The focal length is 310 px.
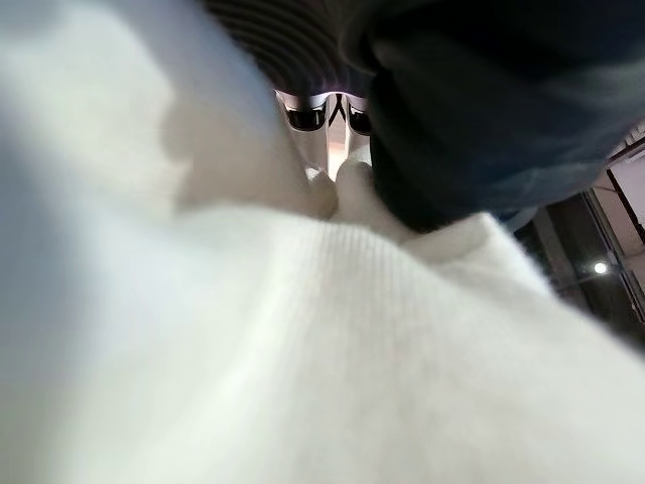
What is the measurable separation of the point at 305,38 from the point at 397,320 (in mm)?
61

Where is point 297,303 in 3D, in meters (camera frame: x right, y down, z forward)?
(-0.007, 0.009, 0.067)

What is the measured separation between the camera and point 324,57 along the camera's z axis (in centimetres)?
6.9

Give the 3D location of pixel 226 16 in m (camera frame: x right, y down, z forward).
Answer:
(-0.021, -0.049, 0.064)

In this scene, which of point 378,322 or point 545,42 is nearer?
point 545,42

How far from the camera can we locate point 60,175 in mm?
61

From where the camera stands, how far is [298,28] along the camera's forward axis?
64 mm

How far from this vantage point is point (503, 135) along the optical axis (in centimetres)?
5.3

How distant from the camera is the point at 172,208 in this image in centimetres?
7.2

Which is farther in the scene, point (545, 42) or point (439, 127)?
point (439, 127)

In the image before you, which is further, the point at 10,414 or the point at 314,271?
the point at 314,271

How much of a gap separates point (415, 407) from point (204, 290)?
0.151ft

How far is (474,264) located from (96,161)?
0.270ft

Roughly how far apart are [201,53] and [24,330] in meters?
0.064

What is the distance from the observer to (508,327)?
0.186 feet

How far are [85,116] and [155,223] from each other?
25 millimetres

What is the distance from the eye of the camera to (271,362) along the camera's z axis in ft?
0.201

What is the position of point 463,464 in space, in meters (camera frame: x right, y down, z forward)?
(0.021, 0.032, 0.049)

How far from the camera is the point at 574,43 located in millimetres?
31

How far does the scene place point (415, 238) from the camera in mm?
78
